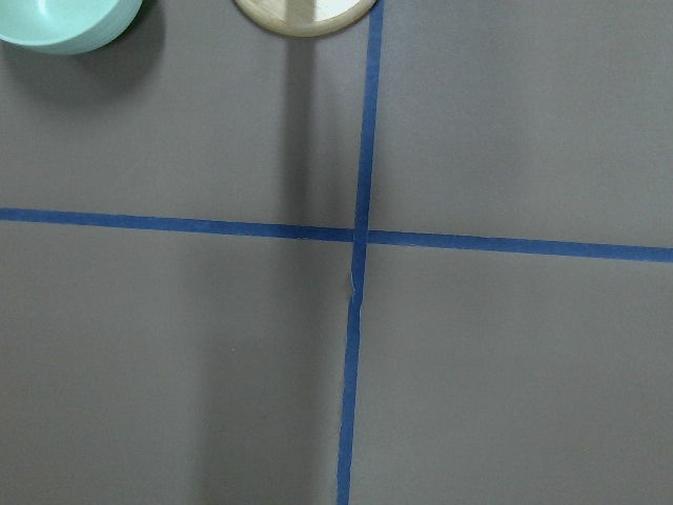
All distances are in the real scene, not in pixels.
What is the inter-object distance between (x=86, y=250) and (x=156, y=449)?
16.1cm

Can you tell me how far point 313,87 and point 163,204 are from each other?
146 mm

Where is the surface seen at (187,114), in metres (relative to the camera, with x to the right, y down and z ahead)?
(-0.116, -0.106, 0.376)

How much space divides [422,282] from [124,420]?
0.248 m

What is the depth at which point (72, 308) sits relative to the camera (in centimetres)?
37.6

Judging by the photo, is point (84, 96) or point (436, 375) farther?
point (84, 96)

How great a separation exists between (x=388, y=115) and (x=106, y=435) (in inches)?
12.72

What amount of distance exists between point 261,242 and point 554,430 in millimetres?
253

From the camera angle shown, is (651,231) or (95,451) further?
(95,451)

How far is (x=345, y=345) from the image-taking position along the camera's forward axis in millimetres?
360

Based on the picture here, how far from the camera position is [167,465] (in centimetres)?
36.5

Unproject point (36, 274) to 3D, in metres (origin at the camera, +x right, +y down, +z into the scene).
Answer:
(-0.236, 0.018, 0.379)

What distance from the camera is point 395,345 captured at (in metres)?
0.357

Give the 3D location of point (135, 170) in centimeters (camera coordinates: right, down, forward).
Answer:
(-15.7, -6.2, 37.7)

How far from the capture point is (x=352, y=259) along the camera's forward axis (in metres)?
0.362

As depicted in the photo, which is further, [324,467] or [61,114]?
[61,114]

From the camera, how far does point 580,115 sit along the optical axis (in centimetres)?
35.4

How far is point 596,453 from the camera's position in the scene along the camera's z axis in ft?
1.130

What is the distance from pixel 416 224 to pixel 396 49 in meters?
0.133

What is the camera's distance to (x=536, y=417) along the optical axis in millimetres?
348

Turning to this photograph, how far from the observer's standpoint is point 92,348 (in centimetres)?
37.3
